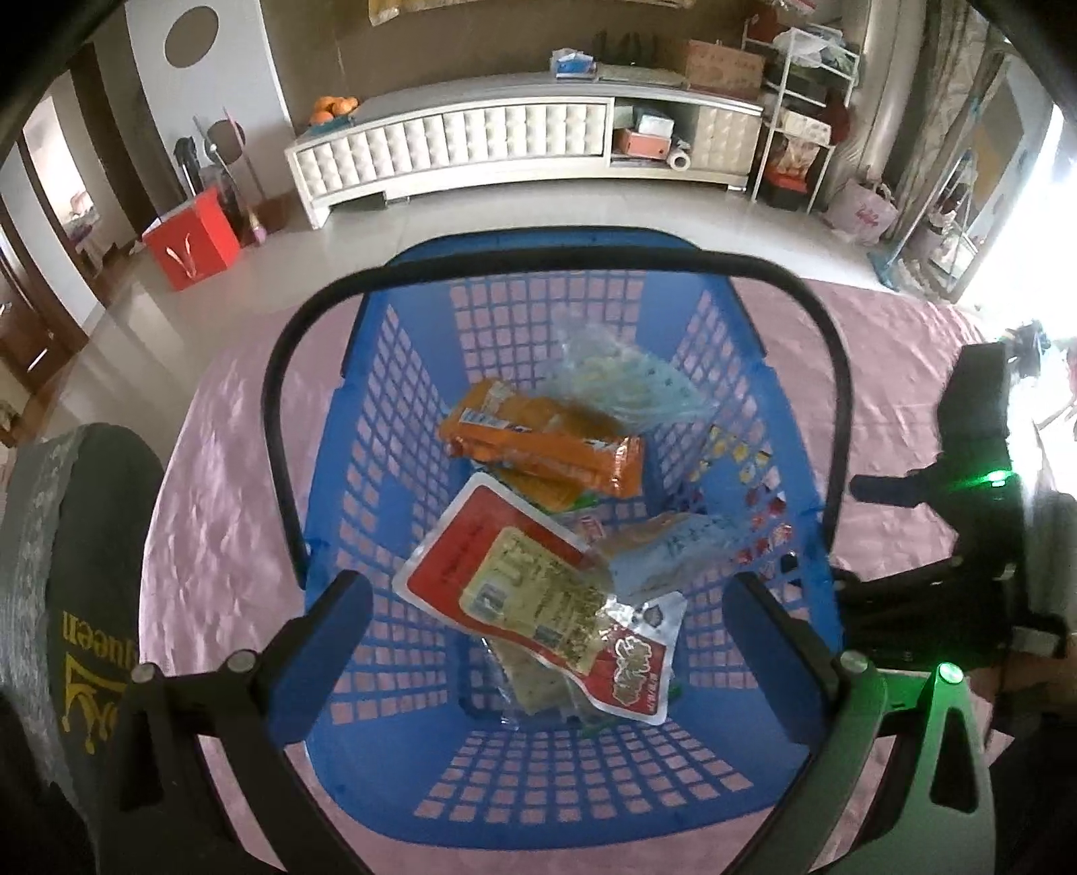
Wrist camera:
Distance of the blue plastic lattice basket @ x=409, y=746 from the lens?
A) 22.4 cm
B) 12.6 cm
B) 12.6 cm

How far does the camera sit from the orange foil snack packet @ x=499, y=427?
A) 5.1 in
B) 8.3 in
B) 8.3 in

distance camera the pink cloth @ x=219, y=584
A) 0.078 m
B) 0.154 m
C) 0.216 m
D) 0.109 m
C) 0.216 m

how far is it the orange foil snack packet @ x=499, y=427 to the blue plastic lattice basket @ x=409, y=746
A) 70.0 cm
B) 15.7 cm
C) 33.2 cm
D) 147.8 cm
B) 15.7 cm

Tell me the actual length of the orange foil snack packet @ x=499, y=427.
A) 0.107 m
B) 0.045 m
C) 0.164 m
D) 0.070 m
A) 0.107 m

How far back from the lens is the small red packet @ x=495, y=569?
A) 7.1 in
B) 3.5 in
A) 7.1 in

